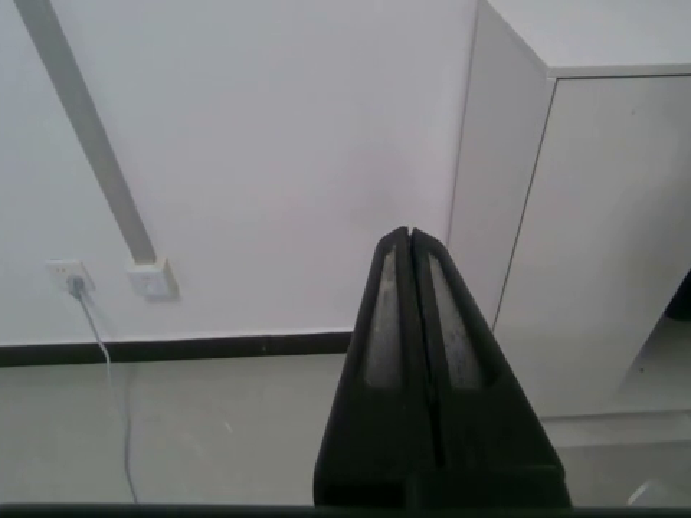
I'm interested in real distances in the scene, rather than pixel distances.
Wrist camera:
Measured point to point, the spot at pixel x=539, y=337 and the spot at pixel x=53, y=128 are 74.3 cm apart.
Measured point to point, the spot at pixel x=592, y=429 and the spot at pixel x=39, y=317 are 110.8 cm apart.
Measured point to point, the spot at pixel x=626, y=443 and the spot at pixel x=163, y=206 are 95.9 cm apart.
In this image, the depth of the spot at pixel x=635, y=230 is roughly 50.1 cm.
